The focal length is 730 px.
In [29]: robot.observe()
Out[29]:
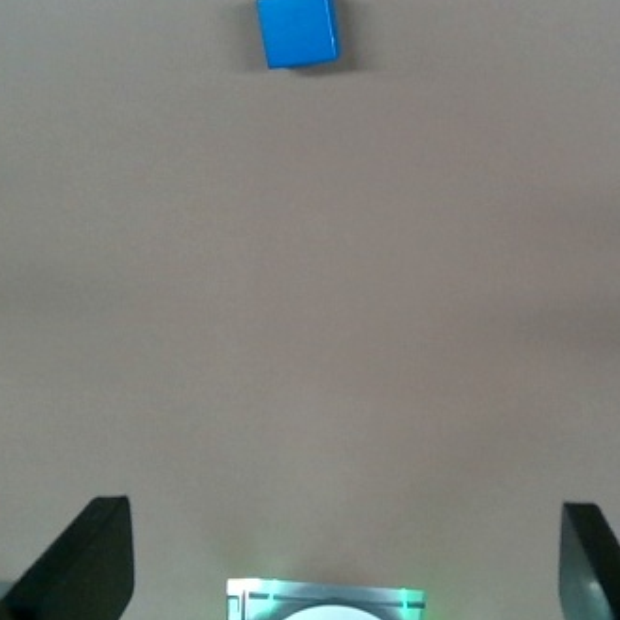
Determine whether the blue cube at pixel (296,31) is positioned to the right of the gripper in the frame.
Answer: nope
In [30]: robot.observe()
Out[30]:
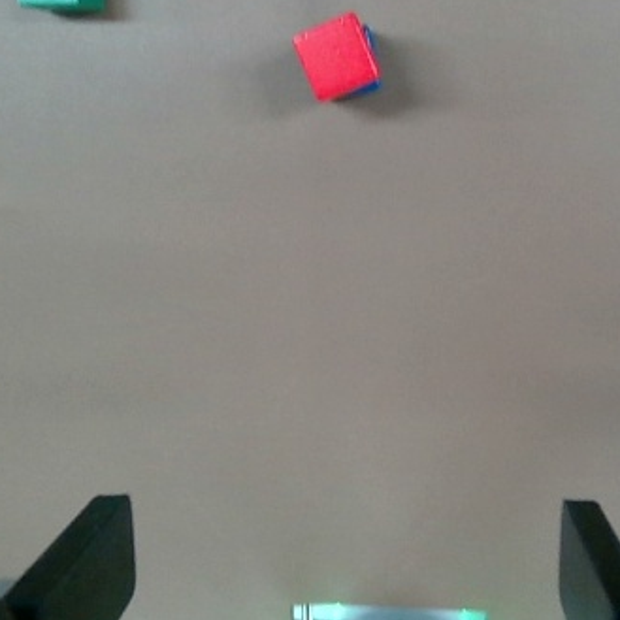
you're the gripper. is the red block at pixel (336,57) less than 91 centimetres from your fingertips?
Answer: yep
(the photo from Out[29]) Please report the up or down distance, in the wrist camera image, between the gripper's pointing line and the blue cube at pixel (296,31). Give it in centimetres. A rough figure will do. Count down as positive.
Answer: -17
